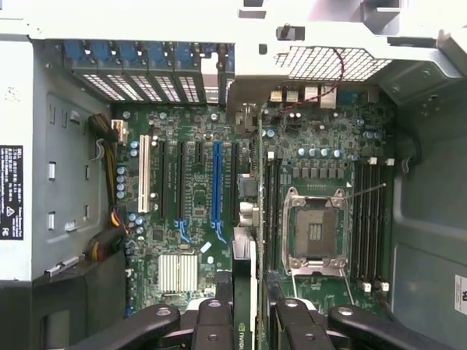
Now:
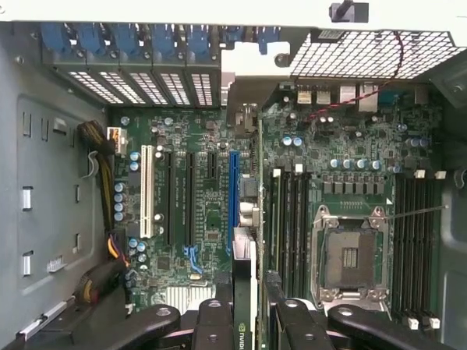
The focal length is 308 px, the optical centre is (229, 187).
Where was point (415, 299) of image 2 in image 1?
[370, 267]
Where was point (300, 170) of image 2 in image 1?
[272, 156]
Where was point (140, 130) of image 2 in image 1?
[139, 123]
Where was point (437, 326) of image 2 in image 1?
[387, 288]
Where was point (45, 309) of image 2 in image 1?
[63, 259]
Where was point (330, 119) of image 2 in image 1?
[298, 115]
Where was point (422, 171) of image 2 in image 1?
[375, 159]
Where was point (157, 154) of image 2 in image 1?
[153, 143]
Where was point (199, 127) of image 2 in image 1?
[188, 120]
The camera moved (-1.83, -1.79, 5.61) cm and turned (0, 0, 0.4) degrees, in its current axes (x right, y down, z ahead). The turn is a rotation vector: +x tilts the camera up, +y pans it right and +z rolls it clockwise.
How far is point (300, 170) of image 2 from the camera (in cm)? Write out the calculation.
Match in image 1: (272, 156)
Lens distortion: small
Corrected for the turn = (272, 156) rotated by (0, 0, -0.4) degrees = (272, 156)
Disparity in x = 272 - 300 = -28 px
Pixels from centre = 272 - 229 = 43 px
Depth = (focal length * move right - pixels from centre * move ahead) / disparity = (308 * (-1.83) - 43 * 5.61) / (-28) = (-563.64 - 241.23) / (-28) = -804.87 / (-28) = 28.7 cm
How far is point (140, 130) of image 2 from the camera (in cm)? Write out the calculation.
Match in image 1: (139, 123)
Lens distortion: small
Corrected for the turn = (139, 123) rotated by (0, 0, -0.4) degrees = (139, 124)
Disparity in y = 124 - 130 = -6 px, too small to triangulate
Estimated depth: about 29.3 cm
